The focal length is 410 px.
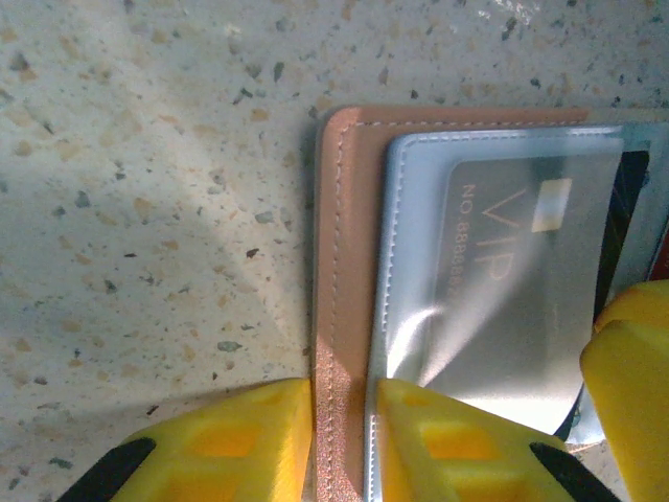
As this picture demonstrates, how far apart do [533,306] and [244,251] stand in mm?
65

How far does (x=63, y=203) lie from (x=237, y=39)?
3.8 centimetres

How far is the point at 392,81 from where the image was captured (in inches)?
2.90

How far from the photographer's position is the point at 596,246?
92 millimetres

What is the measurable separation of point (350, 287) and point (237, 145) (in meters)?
0.033

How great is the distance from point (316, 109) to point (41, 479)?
8.7cm

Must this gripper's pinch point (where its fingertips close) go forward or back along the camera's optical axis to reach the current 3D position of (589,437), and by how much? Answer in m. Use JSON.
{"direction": "forward", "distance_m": 0.024}

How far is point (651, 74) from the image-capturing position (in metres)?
0.093

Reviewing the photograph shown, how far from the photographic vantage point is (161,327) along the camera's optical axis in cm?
7.5

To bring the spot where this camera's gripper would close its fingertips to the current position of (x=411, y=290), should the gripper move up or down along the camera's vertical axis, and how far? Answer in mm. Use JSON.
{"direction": "up", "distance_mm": 26}

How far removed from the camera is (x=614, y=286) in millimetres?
99

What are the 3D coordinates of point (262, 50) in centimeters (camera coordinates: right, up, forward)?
(-1.2, 3.2, 6.5)

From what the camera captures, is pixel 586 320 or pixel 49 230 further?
pixel 586 320

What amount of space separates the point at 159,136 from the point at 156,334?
0.117ft

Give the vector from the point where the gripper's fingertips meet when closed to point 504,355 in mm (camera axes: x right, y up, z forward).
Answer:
(38, 10, 1)

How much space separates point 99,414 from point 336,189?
0.062 metres

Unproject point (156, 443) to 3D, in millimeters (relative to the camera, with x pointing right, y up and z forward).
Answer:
(-28, -30, 62)

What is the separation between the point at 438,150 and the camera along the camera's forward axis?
0.234 ft

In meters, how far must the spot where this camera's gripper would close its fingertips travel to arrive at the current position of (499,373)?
0.038

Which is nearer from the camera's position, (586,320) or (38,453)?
(38,453)

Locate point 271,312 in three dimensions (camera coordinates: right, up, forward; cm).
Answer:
(-1.3, -1.2, 8.1)

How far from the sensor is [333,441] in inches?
3.69

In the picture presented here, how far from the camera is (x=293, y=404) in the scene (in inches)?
2.98

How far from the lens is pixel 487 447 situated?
6.4cm
